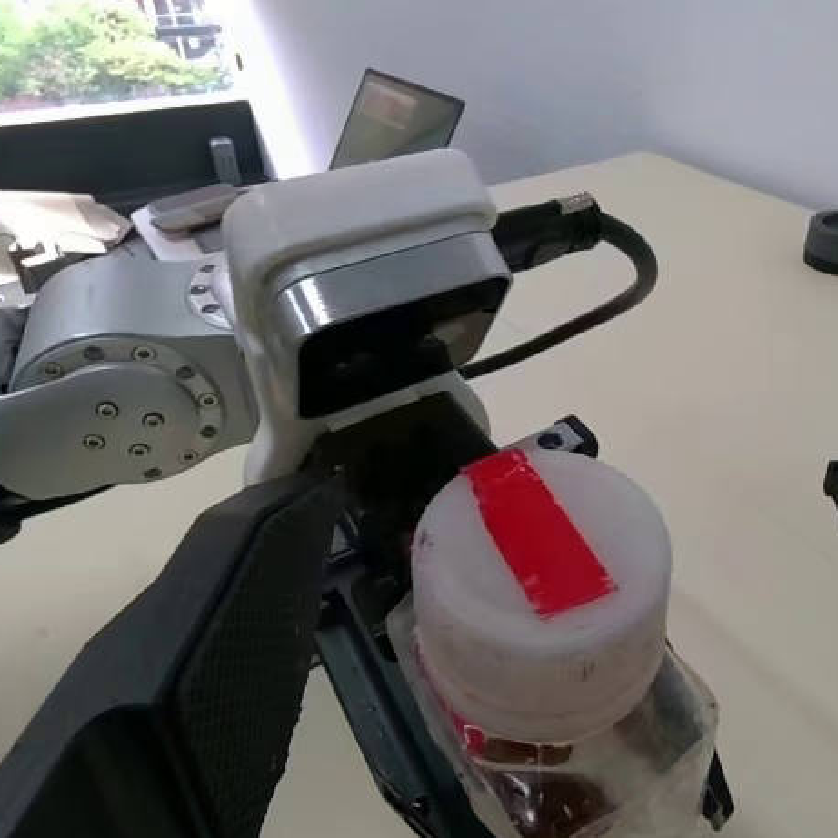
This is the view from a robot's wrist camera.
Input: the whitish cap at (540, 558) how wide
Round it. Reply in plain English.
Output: A gripper closing on the whitish cap at (540, 558) needs an opening of about 4 cm.
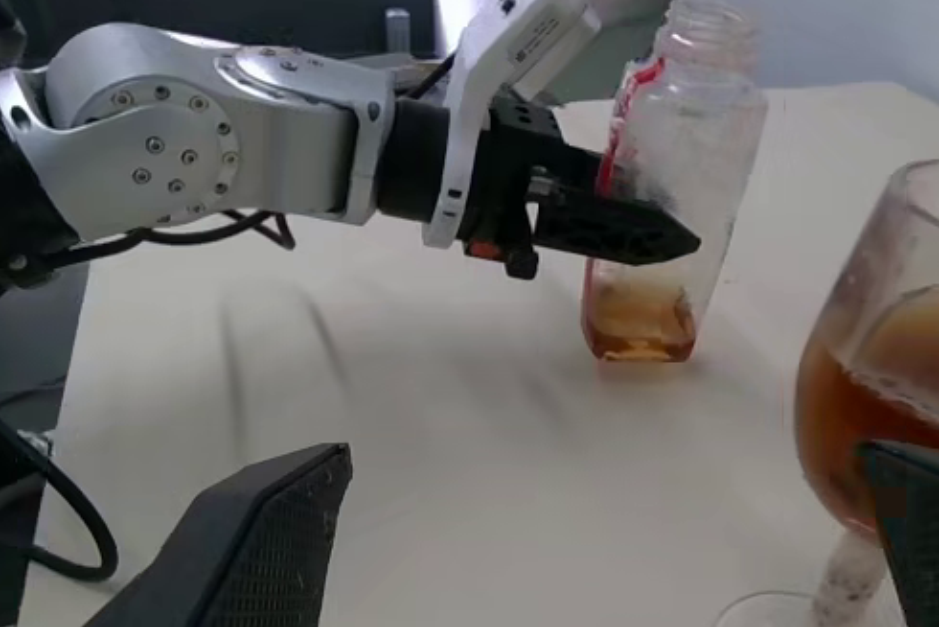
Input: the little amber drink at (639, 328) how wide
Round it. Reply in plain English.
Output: A gripper closing on the little amber drink at (639, 328) needs an opening of about 6 cm.
